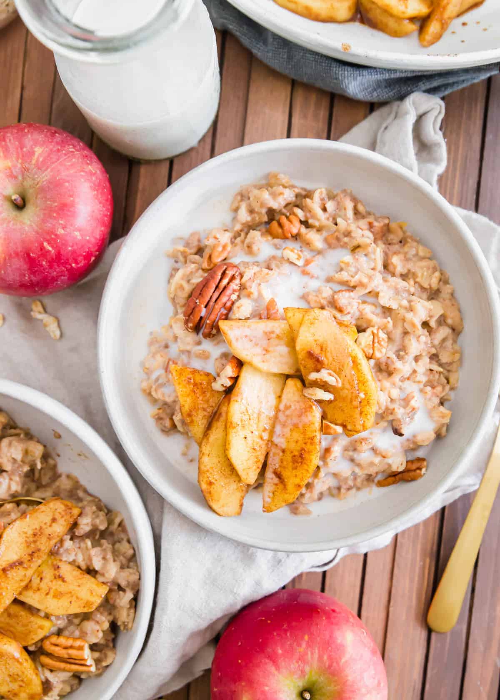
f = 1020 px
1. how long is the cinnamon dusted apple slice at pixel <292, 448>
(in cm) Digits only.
5.3
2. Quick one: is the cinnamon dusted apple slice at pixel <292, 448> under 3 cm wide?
Yes
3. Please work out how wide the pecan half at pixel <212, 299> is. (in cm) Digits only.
1.8
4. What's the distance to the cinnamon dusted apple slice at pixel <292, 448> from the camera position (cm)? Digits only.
41.7
